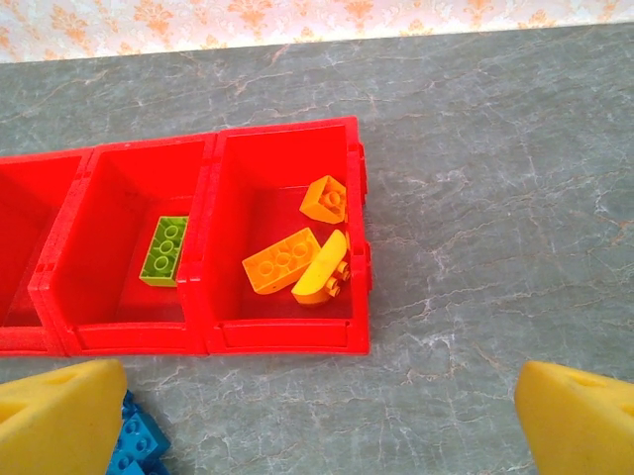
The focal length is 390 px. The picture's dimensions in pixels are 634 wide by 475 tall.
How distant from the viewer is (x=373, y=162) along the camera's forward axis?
15.25 inches

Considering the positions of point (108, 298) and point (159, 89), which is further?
point (159, 89)

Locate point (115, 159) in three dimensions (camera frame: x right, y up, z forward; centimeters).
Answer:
(-19.0, 6.9, 35.5)

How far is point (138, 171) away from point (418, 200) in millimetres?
267

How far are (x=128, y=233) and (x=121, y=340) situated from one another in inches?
4.68

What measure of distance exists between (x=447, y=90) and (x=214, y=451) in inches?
16.02

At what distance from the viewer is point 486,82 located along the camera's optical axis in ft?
1.359

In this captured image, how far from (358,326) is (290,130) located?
167 mm

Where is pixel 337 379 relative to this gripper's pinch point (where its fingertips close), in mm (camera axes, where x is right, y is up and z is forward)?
(12, -75, 201)

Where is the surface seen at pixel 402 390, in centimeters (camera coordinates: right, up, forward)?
(6.0, -11.5, 28.3)

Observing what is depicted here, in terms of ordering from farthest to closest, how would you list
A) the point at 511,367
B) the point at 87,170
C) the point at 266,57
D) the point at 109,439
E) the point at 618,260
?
1. the point at 266,57
2. the point at 87,170
3. the point at 618,260
4. the point at 511,367
5. the point at 109,439

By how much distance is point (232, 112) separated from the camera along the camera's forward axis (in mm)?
461

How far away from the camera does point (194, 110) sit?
18.69 inches

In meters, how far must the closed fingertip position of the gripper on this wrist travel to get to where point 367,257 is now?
0.169

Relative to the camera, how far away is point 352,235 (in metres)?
0.261

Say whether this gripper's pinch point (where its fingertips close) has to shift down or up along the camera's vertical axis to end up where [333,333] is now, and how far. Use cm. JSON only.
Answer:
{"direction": "down", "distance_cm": 3.5}

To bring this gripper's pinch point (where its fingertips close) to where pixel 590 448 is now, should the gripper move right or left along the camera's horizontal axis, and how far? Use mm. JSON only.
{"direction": "right", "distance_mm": 49}

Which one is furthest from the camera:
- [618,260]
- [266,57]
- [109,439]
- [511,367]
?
[266,57]

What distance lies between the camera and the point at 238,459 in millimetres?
279

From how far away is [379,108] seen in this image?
42.2cm

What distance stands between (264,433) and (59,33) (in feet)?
2.103

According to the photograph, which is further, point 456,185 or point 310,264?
point 456,185

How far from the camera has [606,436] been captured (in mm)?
66

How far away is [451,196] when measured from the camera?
0.354m

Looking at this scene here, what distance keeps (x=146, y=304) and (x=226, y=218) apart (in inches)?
4.71

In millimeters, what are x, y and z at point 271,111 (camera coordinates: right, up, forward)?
(-57, 143, 450)
